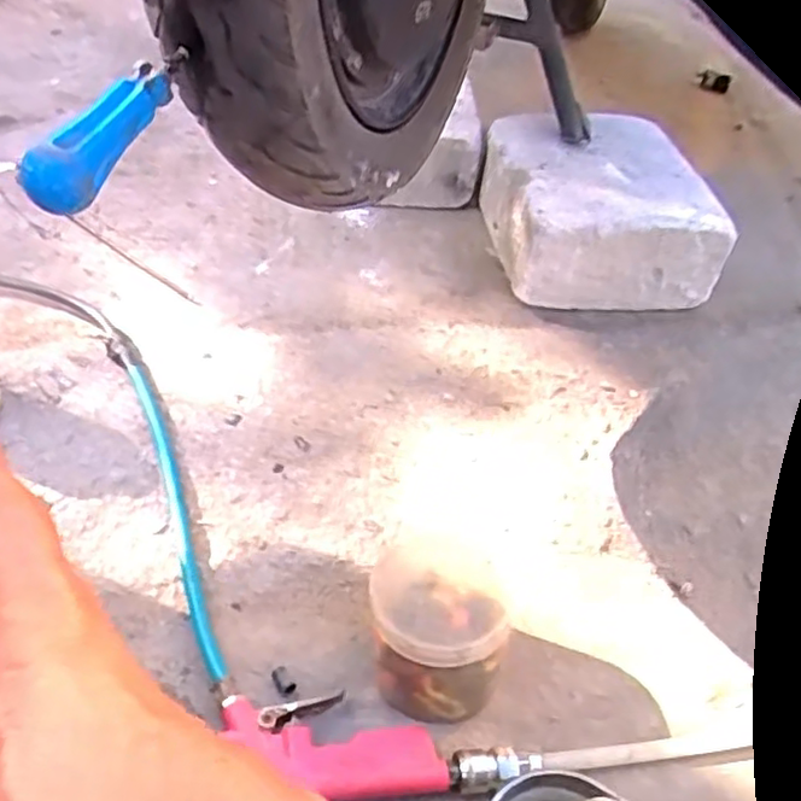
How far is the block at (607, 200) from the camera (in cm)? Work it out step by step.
Edges: (483, 221), (734, 223)
Real size: about 26.3 cm
Size in the image = sqrt((734 - 483)^2 + (223 - 221)^2) = 251 px
Focal length: about 760 px
Depth = focal length * real size / size in the image = 760 * 26.3 / 251 = 79.6 cm
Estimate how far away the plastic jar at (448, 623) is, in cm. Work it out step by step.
Edges: (434, 548), (434, 723)
Real size: about 10.5 cm
Size in the image = 723 - 548 = 175 px
Depth = focal length * real size / size in the image = 760 * 10.5 / 175 = 45.6 cm
